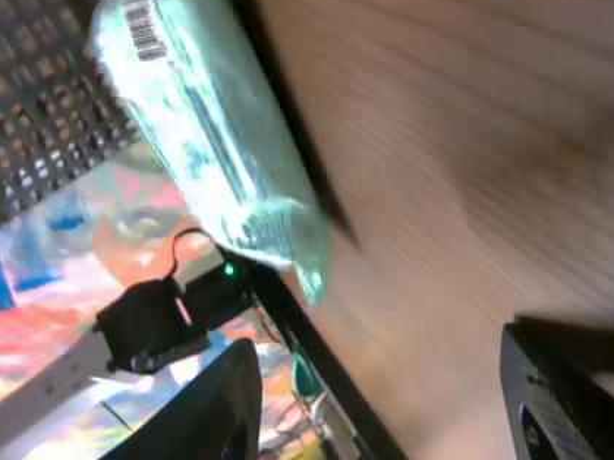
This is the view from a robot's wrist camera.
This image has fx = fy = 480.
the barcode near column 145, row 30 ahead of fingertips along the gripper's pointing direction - 5.5 cm
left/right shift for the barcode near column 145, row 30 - 5.7 cm left
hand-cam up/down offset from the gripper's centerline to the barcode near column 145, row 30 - 5.9 cm up
